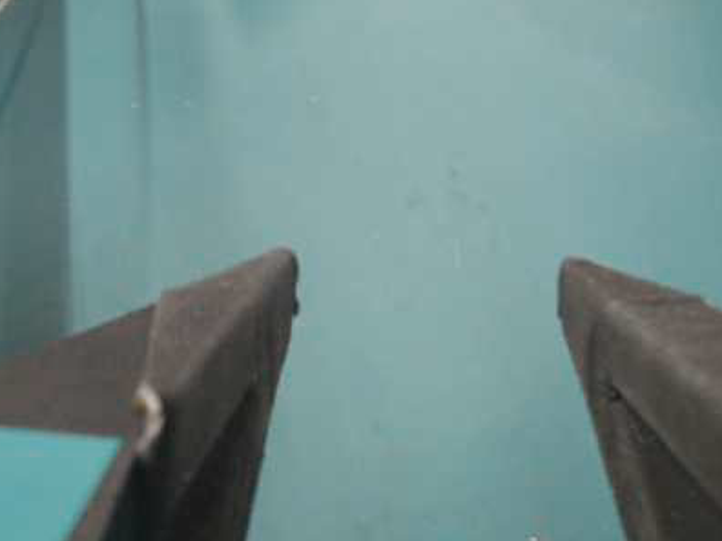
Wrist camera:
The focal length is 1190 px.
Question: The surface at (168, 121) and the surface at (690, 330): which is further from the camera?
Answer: surface at (168, 121)

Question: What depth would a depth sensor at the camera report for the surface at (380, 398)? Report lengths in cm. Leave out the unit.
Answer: 27.2

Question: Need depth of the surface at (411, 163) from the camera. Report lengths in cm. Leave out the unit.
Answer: 32.0

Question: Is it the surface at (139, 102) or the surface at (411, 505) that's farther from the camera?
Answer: surface at (139, 102)

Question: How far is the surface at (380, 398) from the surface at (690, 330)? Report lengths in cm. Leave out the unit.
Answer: 16.4

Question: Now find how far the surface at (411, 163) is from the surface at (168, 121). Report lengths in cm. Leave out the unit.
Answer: 6.6

